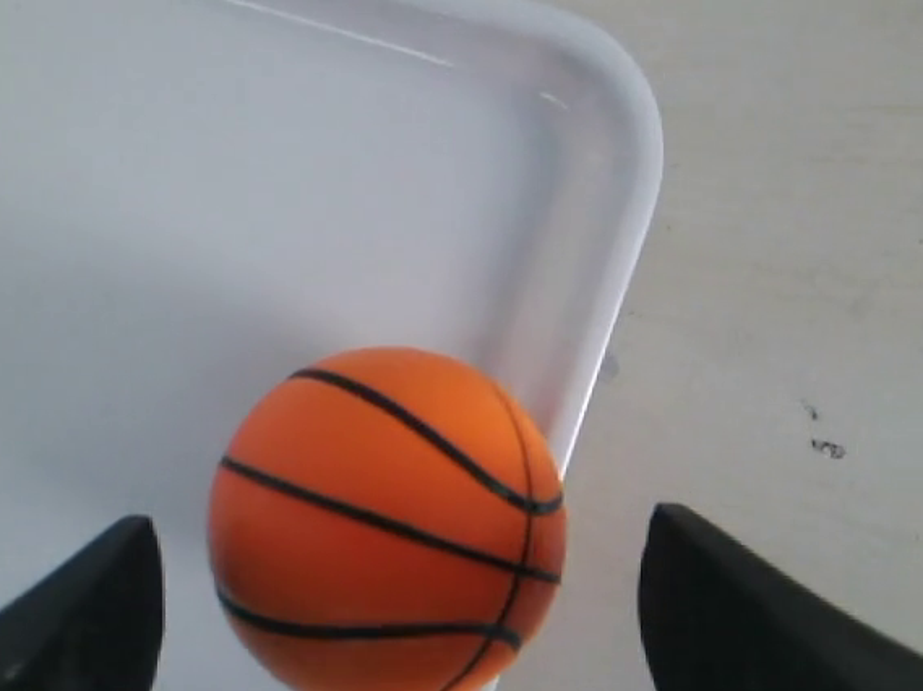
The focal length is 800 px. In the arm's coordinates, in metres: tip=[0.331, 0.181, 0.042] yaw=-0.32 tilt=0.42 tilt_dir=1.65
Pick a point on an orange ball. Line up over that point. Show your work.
Orange ball: pixel (388, 515)
Going straight down, the gripper lands at: (398, 569)
Gap right in the picture ≈ 0.000 m
Gap up in the picture ≈ 0.010 m
Picture right, in the arm's axes = (cos(yaw), sin(yaw)) = (cos(-0.32), sin(-0.32)) = (0.949, -0.315)
Picture up, in the arm's axes = (-sin(yaw), cos(yaw)) = (0.315, 0.949)
Move = gap right × picture right + gap up × picture up = 0.000 × (0.949, -0.315) + 0.010 × (0.315, 0.949) = (0.003, 0.009) m
Target = tip + move = (0.331, 0.181) + (0.003, 0.009) = (0.334, 0.190) m
Length of the move = √(0.003² + 0.009²) = 0.009 m
Already lined up (within 0.02 m)? 0.009 < 0.02, so yes
